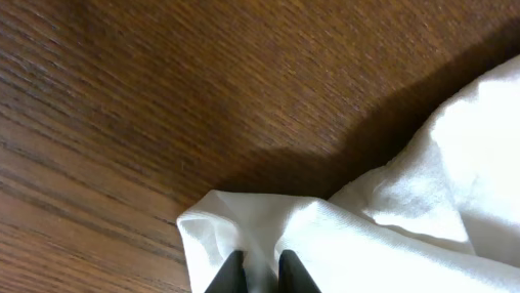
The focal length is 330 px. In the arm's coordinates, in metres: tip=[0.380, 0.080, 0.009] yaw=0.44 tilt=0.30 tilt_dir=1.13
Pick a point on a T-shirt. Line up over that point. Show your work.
T-shirt: at (470, 201)
Going straight down, the gripper lands at: (255, 248)
Gap right in the picture ~ 0.088 m
Gap up in the picture ~ 0.005 m
Picture right, in the arm's axes = (cos(yaw), sin(yaw)) = (cos(0.44), sin(0.44)) = (0.905, 0.426)
Picture up, in the arm's axes = (-sin(yaw), cos(yaw)) = (-0.426, 0.905)
Move = gap right * picture right + gap up * picture up = 0.088 * (0.905, 0.426) + 0.005 * (-0.426, 0.905) = (0.078, 0.042) m
Target = tip + move = (0.380, 0.080) + (0.078, 0.042) = (0.458, 0.122) m
Distance to move = sqrt(0.078**2 + 0.042**2) = 0.089 m
Lined up already (within 0.02 m)? 0.089 >= 0.02, so no
